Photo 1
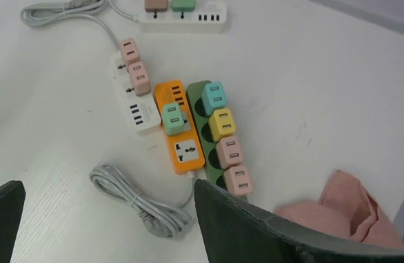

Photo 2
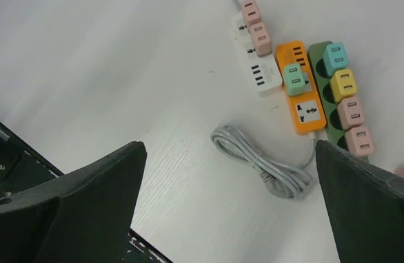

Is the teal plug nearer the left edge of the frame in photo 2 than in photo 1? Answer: No
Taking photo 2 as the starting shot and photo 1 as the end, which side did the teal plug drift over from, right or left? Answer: Right
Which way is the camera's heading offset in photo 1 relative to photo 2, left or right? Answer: Right
